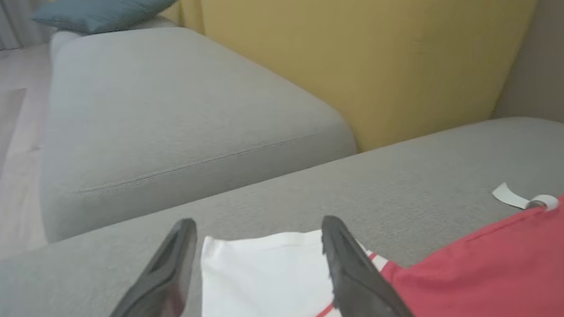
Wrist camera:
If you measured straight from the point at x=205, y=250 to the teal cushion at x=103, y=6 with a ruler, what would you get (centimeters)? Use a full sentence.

From the point at x=205, y=250 to the teal cushion at x=103, y=6 it is 142.6 centimeters.

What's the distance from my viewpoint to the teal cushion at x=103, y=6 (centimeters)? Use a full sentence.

The teal cushion at x=103, y=6 is at a depth of 131.7 centimeters.

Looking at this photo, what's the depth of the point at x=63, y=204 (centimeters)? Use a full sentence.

The depth of the point at x=63, y=204 is 41.9 centimeters.

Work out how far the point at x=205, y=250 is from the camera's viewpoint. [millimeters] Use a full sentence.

The camera is separated from the point at x=205, y=250 by 270 millimeters.

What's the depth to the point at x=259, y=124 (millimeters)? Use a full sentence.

From the lens, the point at x=259, y=124 is about 565 millimeters away.

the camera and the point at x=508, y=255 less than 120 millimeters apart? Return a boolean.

False

